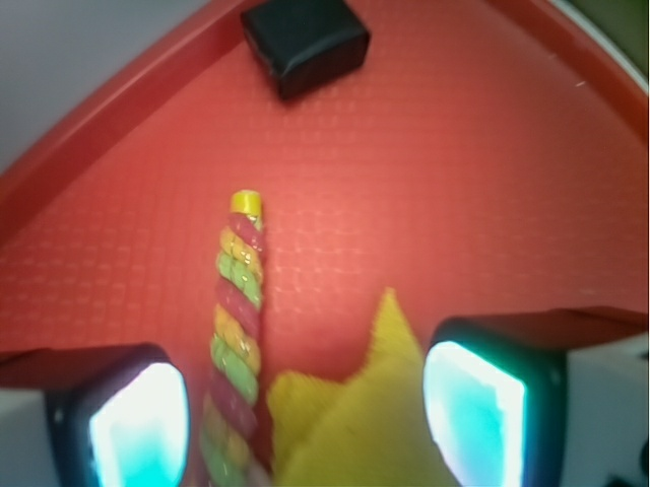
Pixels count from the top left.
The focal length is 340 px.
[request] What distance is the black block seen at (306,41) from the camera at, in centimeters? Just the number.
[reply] 14.0
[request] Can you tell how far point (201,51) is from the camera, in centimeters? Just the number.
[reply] 16.0
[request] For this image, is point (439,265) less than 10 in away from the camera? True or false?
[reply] True
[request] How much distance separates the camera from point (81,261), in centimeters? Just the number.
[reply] 14.8
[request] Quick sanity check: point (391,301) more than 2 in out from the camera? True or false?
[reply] True
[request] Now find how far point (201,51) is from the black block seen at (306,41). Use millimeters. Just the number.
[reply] 56
